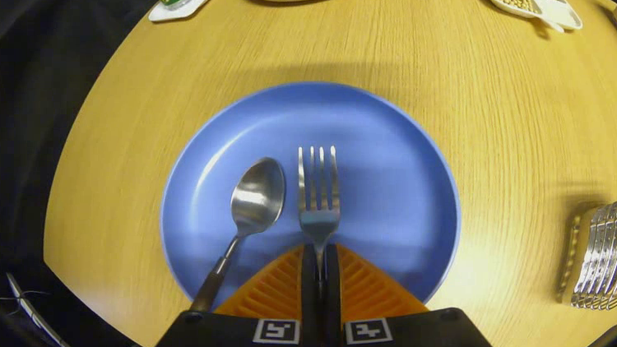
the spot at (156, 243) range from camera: 21.9 cm.
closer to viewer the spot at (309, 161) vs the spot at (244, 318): The spot at (244, 318).
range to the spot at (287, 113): 21.1 cm.
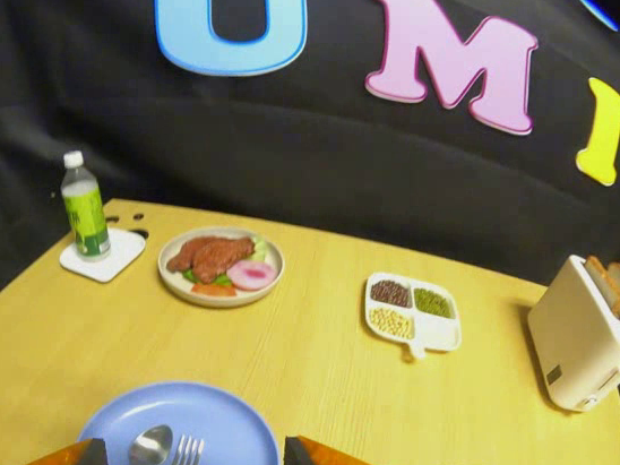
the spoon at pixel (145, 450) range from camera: 27.1 cm.
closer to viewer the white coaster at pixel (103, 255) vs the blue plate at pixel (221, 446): The blue plate.
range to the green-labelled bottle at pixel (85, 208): 51.1 cm.
